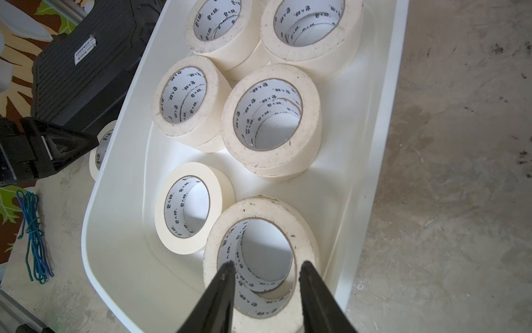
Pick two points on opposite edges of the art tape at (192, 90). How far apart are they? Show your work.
True size ≈ 11.7 cm
Edges: (186, 144), (197, 56)
Size in pixels = √((197 - 186)² + (144 - 56)²) = 89 px
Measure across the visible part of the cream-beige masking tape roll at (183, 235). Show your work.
True size ≈ 12.1 cm
Edges: (163, 244), (215, 168)
Size in pixels = √((215 - 163)² + (244 - 168)²) = 92 px
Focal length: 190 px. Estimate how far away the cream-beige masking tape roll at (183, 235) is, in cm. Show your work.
Distance from the camera = focal length · true size / size in pixels = 190 · 12.1 / 92 = 25.0 cm
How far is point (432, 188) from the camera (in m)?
0.202
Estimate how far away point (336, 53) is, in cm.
20.1
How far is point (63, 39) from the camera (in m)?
0.438
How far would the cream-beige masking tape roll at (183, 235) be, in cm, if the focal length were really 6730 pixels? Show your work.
Distance from the camera = focal length · true size / size in pixels = 6730 · 12.1 / 92 = 885.1 cm
